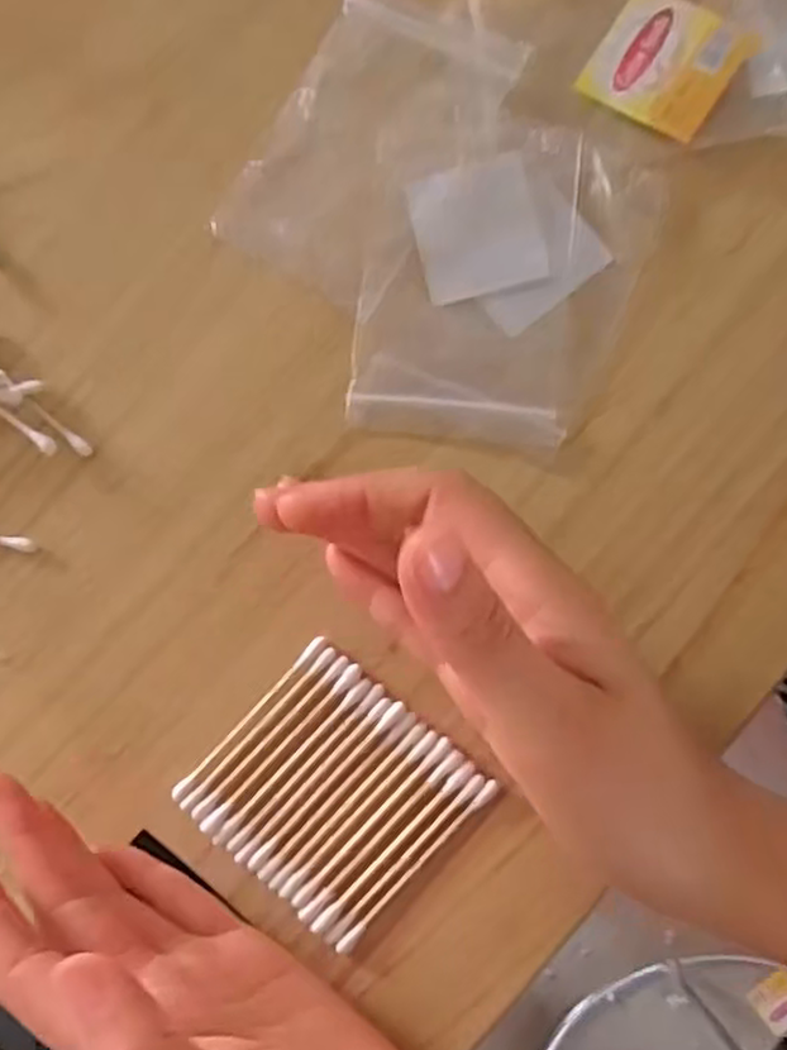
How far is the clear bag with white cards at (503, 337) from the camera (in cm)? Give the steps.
Endpoints: (559, 129), (445, 439)
Actual size ≈ 10.5 cm
Size in pixels = √((559 - 445)² + (439 - 129)²) = 330 px
Focal length ≈ 910 px
Distance = focal length · actual size / size in pixels = 910 · 10.5 / 330 = 29.0 cm
